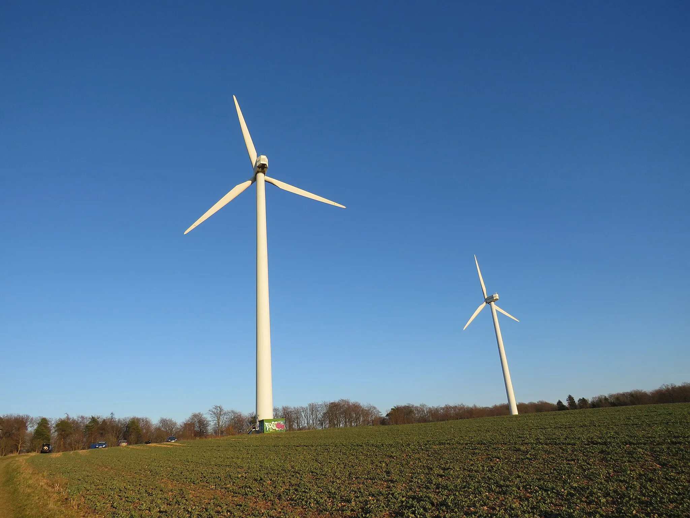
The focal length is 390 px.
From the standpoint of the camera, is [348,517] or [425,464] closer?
[348,517]

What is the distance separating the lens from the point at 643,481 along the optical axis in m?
13.0

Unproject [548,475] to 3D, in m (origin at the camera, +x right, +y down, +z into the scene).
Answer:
(7.86, 8.36, 14.90)

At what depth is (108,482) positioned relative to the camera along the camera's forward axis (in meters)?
24.0

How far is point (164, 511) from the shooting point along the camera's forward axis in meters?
15.7

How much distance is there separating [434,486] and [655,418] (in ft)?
85.2

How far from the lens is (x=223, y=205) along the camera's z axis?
57500 mm

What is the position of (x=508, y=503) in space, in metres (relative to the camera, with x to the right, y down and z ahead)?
(5.16, 7.72, 12.17)

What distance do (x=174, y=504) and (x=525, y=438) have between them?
21.0 metres

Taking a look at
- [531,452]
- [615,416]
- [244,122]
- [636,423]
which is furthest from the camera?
[244,122]

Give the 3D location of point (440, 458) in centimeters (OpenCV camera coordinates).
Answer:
(520, 1079, 2089)

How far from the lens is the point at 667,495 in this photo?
11461 millimetres

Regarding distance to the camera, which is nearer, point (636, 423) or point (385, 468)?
point (385, 468)

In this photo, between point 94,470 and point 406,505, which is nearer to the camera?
point 406,505

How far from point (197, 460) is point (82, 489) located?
29.8 feet

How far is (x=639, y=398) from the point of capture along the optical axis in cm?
7925

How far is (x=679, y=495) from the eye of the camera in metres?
11.4

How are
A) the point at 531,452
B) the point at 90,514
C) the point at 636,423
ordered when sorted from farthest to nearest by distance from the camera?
the point at 636,423
the point at 531,452
the point at 90,514

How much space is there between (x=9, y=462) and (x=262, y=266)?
1602 inches

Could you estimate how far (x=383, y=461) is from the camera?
69.9ft

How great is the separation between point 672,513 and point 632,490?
2.09 metres

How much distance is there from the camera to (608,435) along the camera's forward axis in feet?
74.5

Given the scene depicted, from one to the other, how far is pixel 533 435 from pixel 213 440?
4174 cm
